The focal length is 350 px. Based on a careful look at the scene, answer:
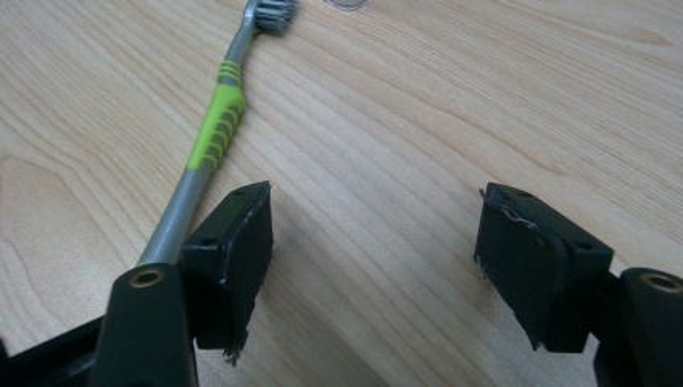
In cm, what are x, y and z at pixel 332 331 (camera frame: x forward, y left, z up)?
(9.6, 0.2, -3.8)

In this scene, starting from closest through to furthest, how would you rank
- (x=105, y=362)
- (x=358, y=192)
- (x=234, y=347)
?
(x=105, y=362)
(x=234, y=347)
(x=358, y=192)

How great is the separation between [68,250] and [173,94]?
6.8 cm

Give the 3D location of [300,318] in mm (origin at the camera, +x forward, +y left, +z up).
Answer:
(97, 11, -35)

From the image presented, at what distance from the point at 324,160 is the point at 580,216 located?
8.6 centimetres

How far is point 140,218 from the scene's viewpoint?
0.369 feet

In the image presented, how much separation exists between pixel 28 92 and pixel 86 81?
0.02m

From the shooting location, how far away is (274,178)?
0.393 feet

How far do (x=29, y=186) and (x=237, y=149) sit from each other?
0.07 meters

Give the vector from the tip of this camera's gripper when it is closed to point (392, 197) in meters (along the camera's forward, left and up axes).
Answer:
(0.003, -0.008, 0.005)

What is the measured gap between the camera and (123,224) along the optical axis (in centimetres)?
11.1

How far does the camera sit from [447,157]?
0.405 ft

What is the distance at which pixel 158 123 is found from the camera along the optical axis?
0.433 feet

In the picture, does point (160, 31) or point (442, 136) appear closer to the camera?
point (442, 136)

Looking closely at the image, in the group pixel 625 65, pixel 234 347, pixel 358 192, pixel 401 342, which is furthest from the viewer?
pixel 625 65

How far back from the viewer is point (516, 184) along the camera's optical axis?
0.12 m

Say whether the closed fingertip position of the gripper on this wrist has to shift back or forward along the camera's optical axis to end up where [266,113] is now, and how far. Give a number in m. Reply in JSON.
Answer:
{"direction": "forward", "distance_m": 0.021}

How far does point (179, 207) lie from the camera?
104 millimetres

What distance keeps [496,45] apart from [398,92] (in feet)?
0.17

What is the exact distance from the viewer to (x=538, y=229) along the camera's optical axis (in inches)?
2.71

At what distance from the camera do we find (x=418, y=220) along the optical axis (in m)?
0.11

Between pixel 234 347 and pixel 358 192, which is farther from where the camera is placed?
pixel 358 192

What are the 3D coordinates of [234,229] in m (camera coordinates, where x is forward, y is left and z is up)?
(0.071, 0.021, -0.007)

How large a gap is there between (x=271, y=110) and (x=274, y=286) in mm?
68

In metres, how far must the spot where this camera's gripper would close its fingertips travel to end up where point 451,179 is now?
0.03

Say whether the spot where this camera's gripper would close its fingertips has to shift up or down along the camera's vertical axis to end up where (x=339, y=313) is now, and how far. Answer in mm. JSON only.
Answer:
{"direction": "down", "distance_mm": 27}

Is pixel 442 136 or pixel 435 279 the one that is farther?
pixel 442 136
